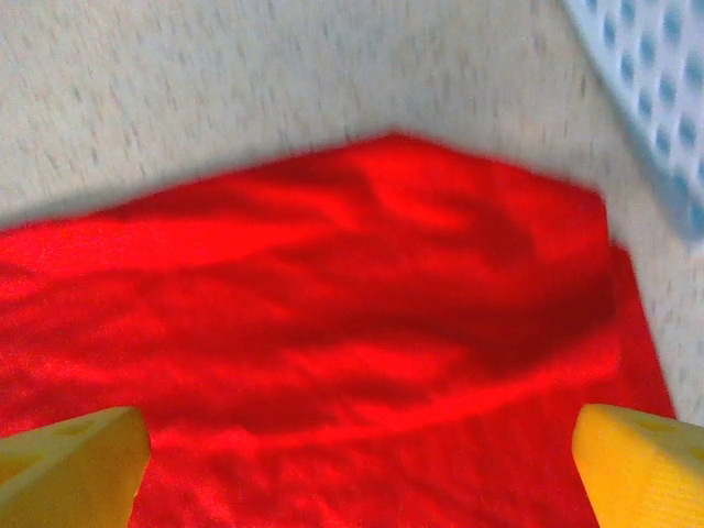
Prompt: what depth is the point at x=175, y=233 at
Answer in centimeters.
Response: Seen from the camera, the point at x=175, y=233 lies at a depth of 20.2 centimetres.

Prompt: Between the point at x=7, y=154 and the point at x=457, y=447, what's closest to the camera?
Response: Depth-wise, of the point at x=7, y=154 and the point at x=457, y=447, the nearer is the point at x=457, y=447.

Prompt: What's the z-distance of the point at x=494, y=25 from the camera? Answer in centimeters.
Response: The distance from the camera to the point at x=494, y=25 is 18.0 centimetres.

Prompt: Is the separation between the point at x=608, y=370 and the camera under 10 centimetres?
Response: no

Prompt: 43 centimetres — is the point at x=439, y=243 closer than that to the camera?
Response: yes

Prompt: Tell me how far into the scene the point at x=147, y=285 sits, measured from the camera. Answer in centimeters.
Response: The range from the camera to the point at x=147, y=285 is 20.7 centimetres.

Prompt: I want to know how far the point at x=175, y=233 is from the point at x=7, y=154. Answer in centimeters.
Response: A string stretched from the point at x=175, y=233 to the point at x=7, y=154 would measure 11.2 centimetres.

